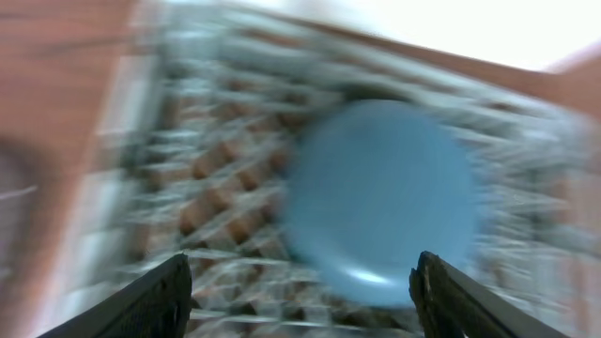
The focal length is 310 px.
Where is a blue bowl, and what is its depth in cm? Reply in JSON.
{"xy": [381, 196], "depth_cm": 25.7}
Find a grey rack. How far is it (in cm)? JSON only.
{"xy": [216, 188], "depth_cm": 31.9}
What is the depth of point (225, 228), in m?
0.31
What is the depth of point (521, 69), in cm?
46.5
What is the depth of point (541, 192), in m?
0.38
